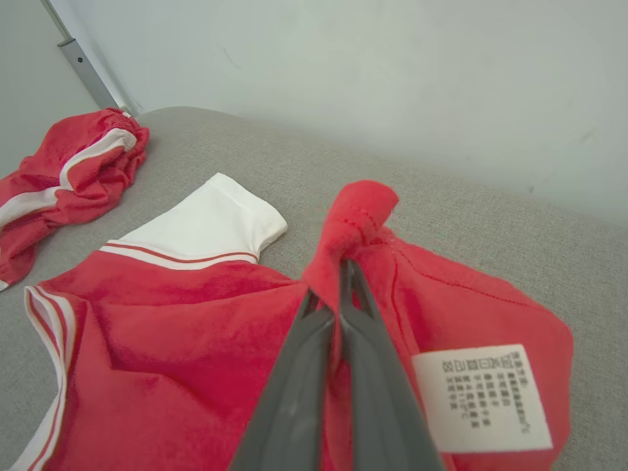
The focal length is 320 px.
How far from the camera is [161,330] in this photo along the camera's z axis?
0.20m

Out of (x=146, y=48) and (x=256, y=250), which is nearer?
(x=256, y=250)

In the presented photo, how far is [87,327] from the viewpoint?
222 mm

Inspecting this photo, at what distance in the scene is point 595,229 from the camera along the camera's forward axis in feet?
0.79

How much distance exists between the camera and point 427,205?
279 millimetres

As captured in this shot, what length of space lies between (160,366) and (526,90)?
0.42 meters

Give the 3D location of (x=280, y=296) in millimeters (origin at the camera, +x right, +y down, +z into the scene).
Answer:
(-20, 36, 192)

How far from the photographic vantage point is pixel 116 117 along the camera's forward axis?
1.306 feet

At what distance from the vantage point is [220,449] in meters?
0.17

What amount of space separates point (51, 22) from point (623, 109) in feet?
3.44

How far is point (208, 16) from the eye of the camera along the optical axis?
52.5 cm

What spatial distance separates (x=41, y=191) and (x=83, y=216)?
5.9cm

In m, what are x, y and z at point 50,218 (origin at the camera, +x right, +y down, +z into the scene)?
(-0.251, -0.017, 0.324)

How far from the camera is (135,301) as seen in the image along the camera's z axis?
24.9 cm

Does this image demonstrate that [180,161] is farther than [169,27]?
No

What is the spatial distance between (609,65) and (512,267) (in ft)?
0.75

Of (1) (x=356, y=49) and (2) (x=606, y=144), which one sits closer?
(2) (x=606, y=144)
